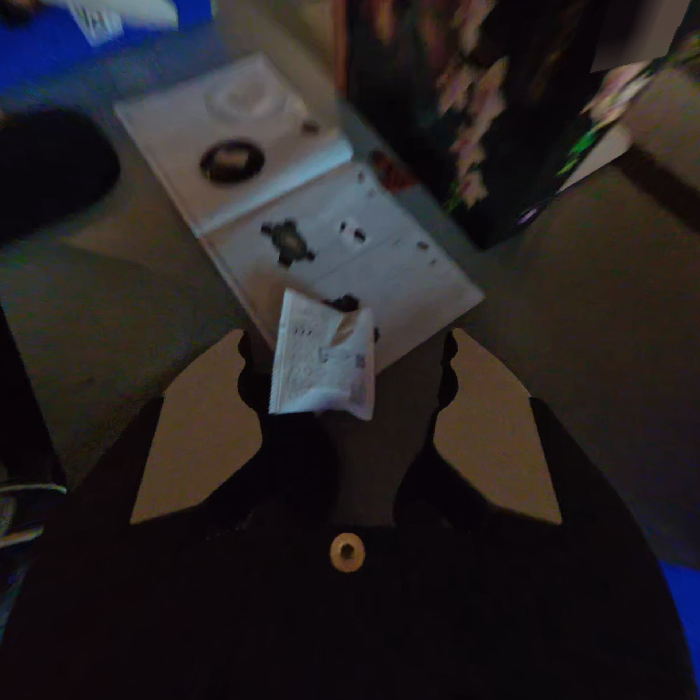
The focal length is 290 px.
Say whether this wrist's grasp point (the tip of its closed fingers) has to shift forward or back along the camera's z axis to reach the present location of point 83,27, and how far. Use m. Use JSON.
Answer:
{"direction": "forward", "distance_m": 0.168}

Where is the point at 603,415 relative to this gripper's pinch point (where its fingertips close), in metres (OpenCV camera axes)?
(0.194, 0.060, 0.080)

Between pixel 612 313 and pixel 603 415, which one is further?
pixel 612 313

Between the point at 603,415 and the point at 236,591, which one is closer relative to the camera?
the point at 236,591

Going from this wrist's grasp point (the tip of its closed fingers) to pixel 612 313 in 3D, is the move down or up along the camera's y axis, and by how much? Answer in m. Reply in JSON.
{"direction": "up", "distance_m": 0.021}

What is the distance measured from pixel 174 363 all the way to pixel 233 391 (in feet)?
0.566

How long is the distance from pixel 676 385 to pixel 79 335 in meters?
0.474

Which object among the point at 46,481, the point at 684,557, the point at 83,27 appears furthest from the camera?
the point at 83,27

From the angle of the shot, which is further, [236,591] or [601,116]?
[601,116]

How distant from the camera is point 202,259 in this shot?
0.258 meters

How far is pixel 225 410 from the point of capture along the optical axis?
81mm

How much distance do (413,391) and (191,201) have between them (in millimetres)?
266

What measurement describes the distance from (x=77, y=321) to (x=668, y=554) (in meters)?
0.461

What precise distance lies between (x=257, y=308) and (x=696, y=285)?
38.7cm

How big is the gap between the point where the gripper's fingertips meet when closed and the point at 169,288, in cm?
18.8

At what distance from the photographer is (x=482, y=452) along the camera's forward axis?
71 millimetres

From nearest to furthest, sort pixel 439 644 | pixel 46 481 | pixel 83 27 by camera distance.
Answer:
pixel 439 644, pixel 46 481, pixel 83 27

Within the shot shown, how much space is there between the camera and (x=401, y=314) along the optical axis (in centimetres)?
24.5

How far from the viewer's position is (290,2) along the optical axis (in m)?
0.386

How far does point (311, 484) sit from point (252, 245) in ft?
0.672

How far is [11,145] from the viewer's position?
273 mm

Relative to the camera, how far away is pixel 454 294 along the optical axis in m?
0.253

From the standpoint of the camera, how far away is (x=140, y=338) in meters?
0.233

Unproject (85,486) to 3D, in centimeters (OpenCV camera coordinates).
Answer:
(-5.6, 2.9, 6.2)

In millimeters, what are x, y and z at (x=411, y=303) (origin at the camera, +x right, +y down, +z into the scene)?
(52, -40, 249)

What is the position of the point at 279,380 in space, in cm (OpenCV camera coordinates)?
(-4.8, 2.1, 20.0)

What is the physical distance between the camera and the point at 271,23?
0.370 metres
